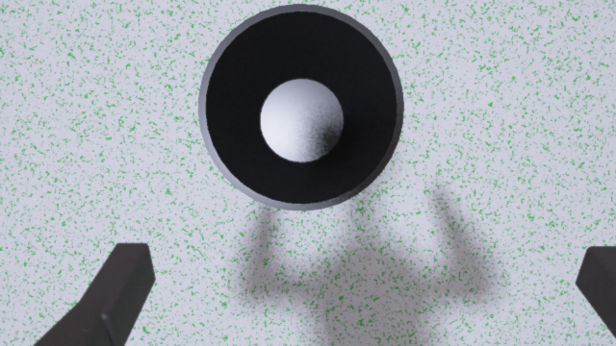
[request] Depth estimate for the cup located at (300,107), please.
[reply] Approximately 28.9cm
[request] From the camera, how far is the spot at pixel (135,229)?
[reply] Approximately 29.8cm
[request] Between the spot at pixel (214,66) and the spot at pixel (324,263), which is further from where the shot was taken?
[reply] The spot at pixel (324,263)
